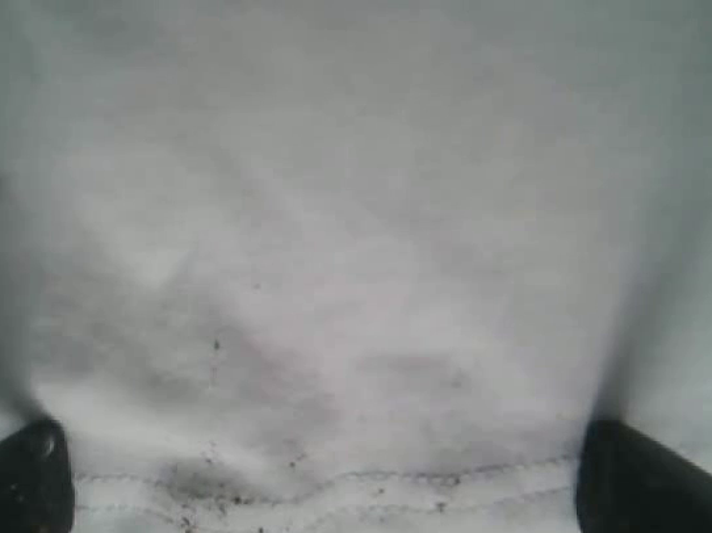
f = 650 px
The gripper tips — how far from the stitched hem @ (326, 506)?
9 mm
